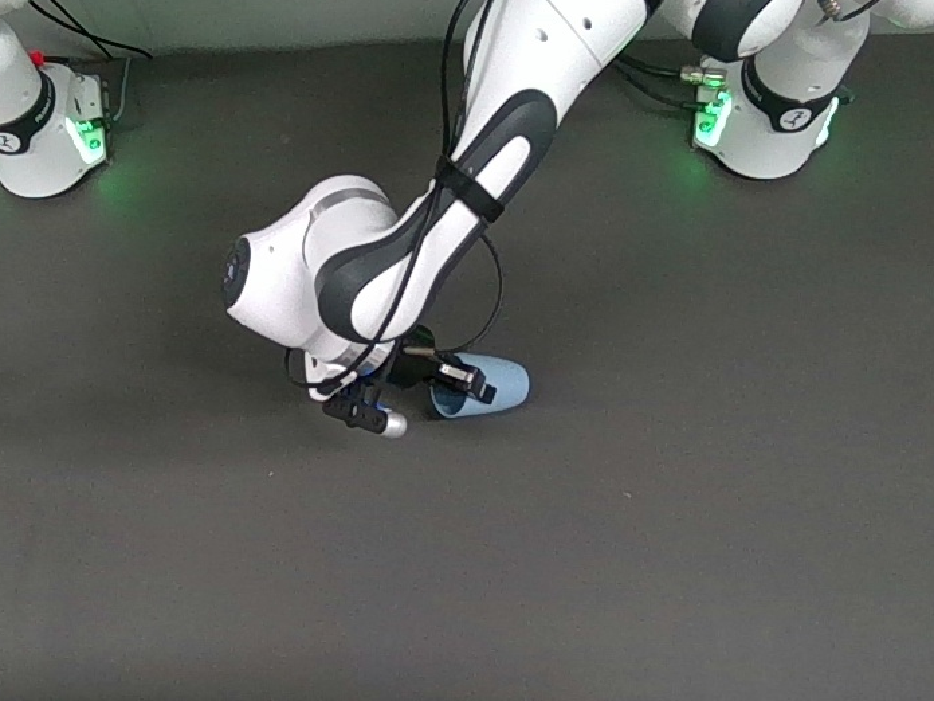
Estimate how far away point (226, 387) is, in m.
1.15
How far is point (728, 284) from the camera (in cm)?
117.2
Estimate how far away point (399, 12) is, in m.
1.29
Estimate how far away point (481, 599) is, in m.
1.04
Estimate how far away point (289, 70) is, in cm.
132.1
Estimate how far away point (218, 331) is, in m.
1.18
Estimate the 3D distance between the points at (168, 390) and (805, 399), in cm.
81.9
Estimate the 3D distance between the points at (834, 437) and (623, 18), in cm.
64.1
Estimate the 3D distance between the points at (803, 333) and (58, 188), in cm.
104.2
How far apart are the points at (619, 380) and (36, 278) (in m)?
0.81
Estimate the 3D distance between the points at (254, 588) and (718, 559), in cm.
55.6
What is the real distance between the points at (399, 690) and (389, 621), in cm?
8.1
